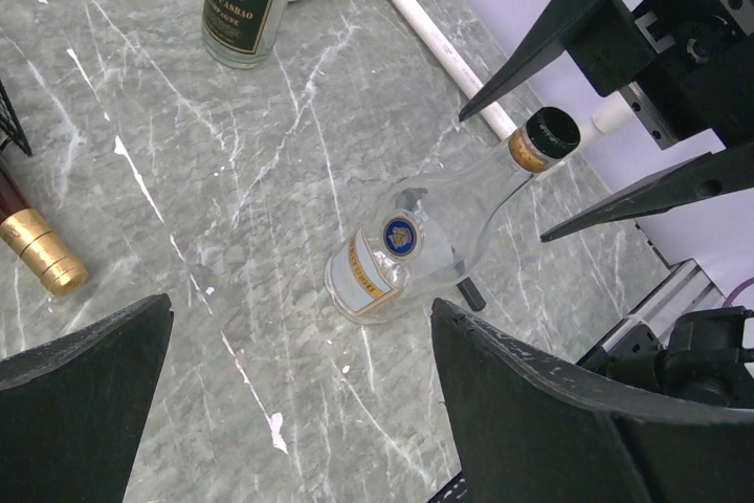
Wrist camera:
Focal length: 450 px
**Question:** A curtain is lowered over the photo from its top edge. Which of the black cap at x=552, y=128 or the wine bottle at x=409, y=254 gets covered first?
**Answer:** The black cap

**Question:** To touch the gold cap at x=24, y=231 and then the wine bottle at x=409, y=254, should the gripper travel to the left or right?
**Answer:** Right

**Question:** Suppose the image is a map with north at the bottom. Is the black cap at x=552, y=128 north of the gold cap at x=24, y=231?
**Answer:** No

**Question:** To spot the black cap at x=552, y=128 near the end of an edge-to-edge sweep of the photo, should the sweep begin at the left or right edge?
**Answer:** Left

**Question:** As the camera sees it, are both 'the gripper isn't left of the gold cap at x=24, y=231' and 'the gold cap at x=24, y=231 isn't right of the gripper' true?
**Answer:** Yes

